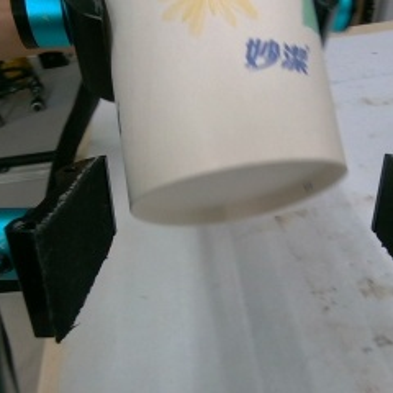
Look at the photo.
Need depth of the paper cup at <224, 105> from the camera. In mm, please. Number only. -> 77
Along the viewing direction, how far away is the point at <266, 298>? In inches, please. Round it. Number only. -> 8
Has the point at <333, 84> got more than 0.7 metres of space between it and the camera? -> no
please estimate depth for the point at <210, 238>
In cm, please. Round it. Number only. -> 24
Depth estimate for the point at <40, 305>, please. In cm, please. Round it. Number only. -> 7
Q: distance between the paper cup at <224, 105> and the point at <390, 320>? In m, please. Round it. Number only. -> 0.17
